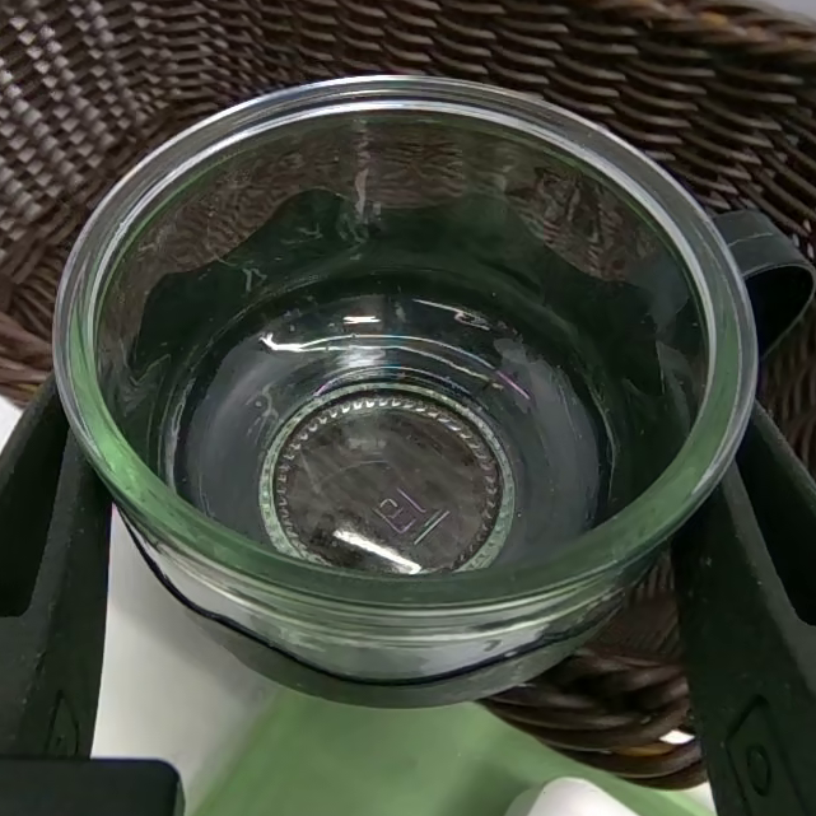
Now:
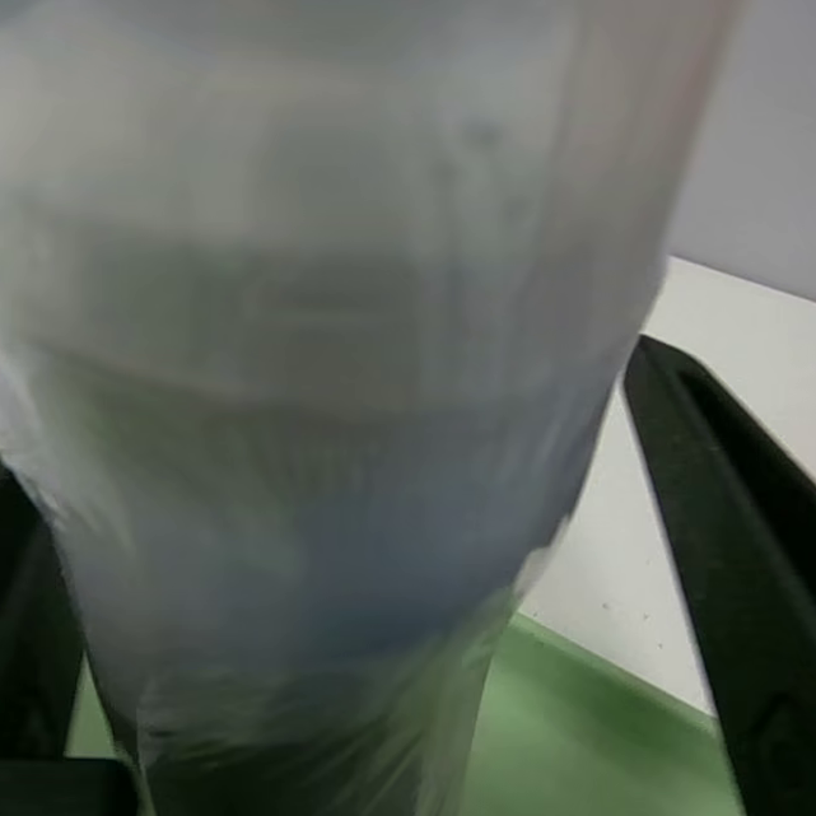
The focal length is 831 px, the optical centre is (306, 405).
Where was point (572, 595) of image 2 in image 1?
out of view
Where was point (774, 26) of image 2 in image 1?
out of view
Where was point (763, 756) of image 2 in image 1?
on the gripper
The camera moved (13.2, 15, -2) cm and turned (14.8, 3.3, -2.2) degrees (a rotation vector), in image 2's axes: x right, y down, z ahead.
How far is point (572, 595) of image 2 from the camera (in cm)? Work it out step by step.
Match in image 1: out of view, so can't triangulate
Depth ≈ 17.5 cm
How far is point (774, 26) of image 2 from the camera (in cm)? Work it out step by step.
Match in image 1: out of view, so can't triangulate
Depth ≈ 22.6 cm
